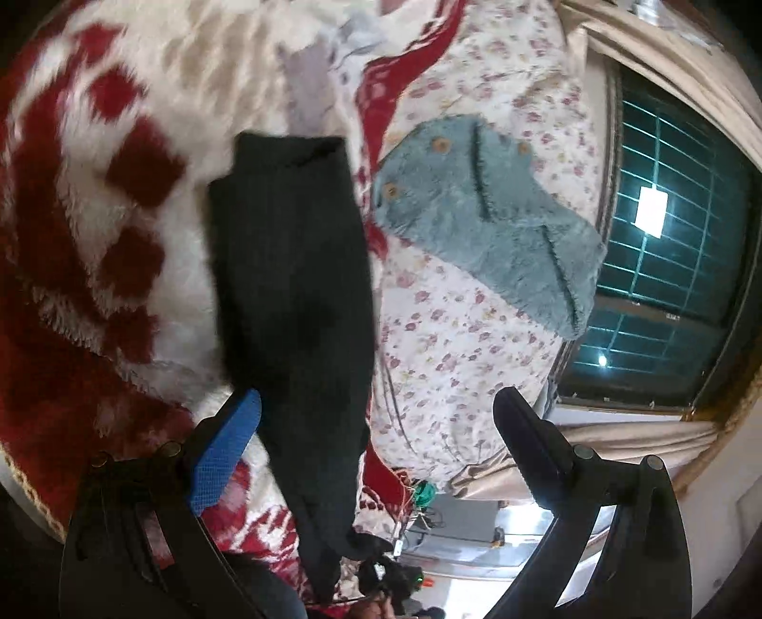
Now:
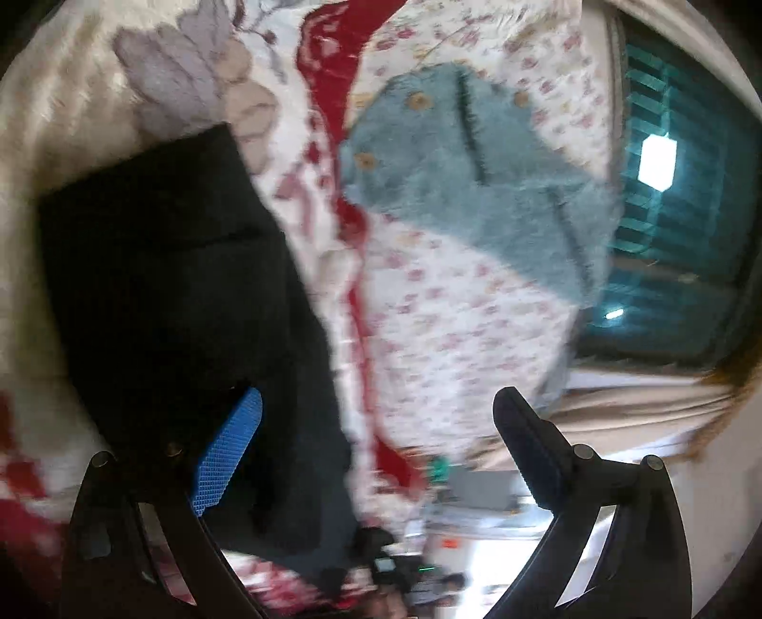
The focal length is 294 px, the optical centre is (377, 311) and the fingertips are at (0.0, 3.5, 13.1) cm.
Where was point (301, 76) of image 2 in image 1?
[358, 112]
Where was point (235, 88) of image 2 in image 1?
[327, 114]
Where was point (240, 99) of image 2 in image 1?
[330, 122]
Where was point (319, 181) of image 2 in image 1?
[362, 199]
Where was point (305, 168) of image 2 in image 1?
[356, 185]
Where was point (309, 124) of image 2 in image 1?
[361, 151]
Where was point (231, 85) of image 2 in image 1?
[326, 111]
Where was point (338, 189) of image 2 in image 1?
[371, 210]
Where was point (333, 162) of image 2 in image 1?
[371, 186]
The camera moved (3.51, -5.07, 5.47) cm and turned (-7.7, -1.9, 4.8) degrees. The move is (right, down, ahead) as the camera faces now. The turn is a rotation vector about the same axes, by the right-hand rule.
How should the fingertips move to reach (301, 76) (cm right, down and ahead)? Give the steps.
Same point in image 1: (358, 112)
Lens distortion: too large to triangulate
Estimated depth ≈ 19.6 cm
Right of the camera ≈ -6.9 cm
Down from the camera ≈ -21.2 cm
From the fingertips = (right, down, depth) - fingertips = (-6.9, -21.2, 19.6) - (0.0, 3.5, 13.1) = (-6.9, -24.7, 6.5) cm
Would closing now pinch that exact spot? no
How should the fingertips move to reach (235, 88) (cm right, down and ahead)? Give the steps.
Same point in image 1: (327, 114)
Lens distortion: too large to triangulate
Estimated depth ≈ 11.8 cm
Right of the camera ≈ -8.1 cm
Down from the camera ≈ -12.9 cm
From the fingertips = (right, down, depth) - fingertips = (-8.1, -12.9, 11.8) - (0.0, 3.5, 13.1) = (-8.1, -16.4, -1.3) cm
Would closing now pinch that exact spot? no
